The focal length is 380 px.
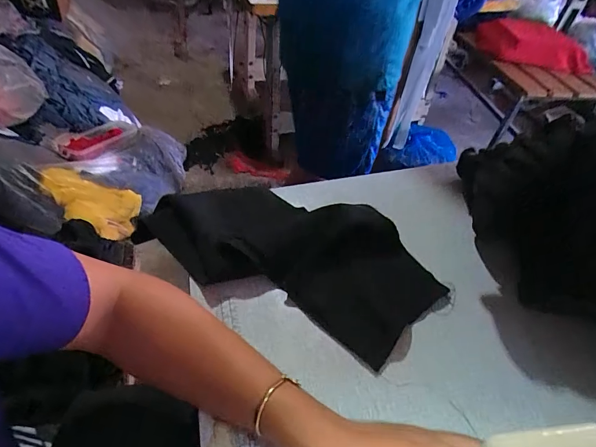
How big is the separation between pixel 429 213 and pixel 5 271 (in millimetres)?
537

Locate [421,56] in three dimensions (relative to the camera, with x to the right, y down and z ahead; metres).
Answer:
(0.439, -0.594, 1.336)

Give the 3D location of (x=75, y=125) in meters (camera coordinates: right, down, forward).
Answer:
(-0.858, -0.379, 1.452)

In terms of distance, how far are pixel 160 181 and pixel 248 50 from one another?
2.560 ft

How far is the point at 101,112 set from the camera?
5.044ft

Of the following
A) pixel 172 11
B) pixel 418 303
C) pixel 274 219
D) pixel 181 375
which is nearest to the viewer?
pixel 181 375

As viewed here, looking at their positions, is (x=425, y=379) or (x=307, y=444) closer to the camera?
(x=307, y=444)

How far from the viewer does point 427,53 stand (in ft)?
4.329

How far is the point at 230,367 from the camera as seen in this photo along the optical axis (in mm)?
310

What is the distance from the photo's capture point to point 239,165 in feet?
5.738

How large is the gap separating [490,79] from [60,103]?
2.317 meters

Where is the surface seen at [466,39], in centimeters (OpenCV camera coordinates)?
(70.0, -76.6, 156.0)

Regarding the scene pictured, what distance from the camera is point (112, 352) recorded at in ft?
1.072

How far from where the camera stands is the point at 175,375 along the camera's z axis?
320mm

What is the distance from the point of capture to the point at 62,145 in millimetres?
1310

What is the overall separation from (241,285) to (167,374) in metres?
0.132

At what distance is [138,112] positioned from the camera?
215.1 cm

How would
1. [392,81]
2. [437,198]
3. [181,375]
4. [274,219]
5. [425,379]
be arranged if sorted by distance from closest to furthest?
[181,375]
[425,379]
[274,219]
[437,198]
[392,81]

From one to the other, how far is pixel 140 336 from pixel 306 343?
160 millimetres

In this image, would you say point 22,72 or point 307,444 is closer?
point 307,444

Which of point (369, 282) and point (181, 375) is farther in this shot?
point (369, 282)

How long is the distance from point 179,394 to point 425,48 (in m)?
1.339

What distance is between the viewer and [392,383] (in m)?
0.364
